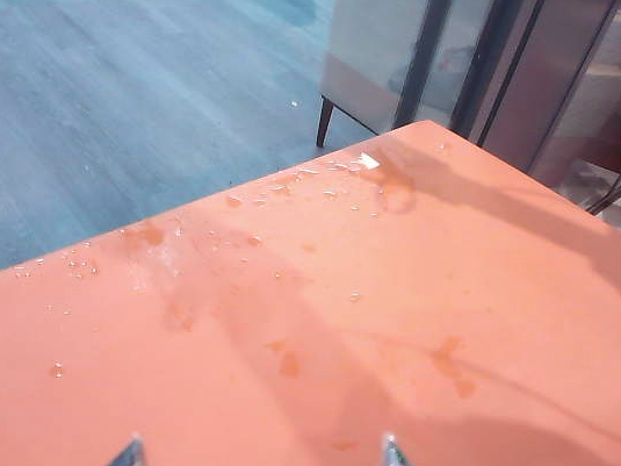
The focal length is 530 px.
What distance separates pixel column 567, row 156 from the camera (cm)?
194.7 centimetres
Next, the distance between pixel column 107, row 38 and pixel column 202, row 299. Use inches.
87.7 inches
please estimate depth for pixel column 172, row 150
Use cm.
179.4 centimetres
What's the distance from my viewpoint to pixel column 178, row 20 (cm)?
258.8 centimetres
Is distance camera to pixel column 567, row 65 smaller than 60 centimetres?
no
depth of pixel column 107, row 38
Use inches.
91.4 inches
